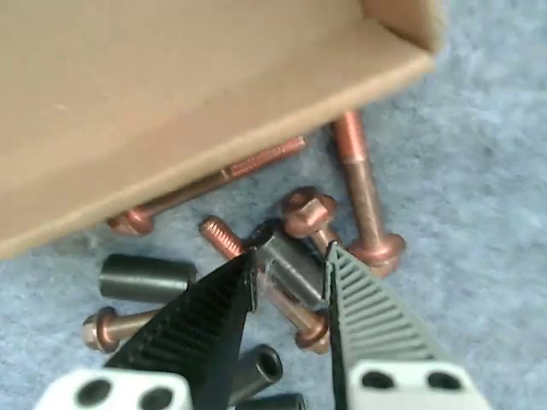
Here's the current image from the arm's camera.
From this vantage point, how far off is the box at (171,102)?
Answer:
12.7 centimeters
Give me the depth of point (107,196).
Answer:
8.7 centimeters
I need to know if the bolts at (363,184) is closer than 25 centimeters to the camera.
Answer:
yes
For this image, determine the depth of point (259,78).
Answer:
11.3 centimeters
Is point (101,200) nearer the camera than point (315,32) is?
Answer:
yes
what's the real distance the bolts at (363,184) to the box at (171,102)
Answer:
7.0 centimeters
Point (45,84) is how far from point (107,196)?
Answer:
6.7 centimeters
